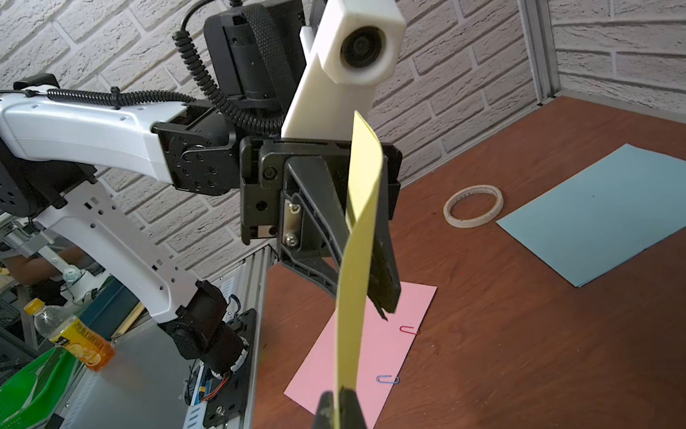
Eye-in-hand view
How far would I have to move to get from the light blue sheet at pixel (620, 212) to the point at (624, 70) in a straight line? Just about 0.29 m.
I need to know which of the point at (650, 298) and the light blue sheet at pixel (620, 212) is farther from the camera. The light blue sheet at pixel (620, 212), I'd say.
Checking: how far is the point at (228, 268) from my camera right now? Around 0.84 m.
Which is the far one, the point at (585, 288) or the point at (624, 70)? The more distant is the point at (624, 70).
Is it more than 0.4 m from the camera to the point at (114, 376)? Yes or no? Yes
how far is the point at (583, 197) from the point at (650, 298) in real life Estimated: 0.17 m.
How much distance lies between the point at (396, 388) and the point at (585, 288), point to point? approx 0.23 m
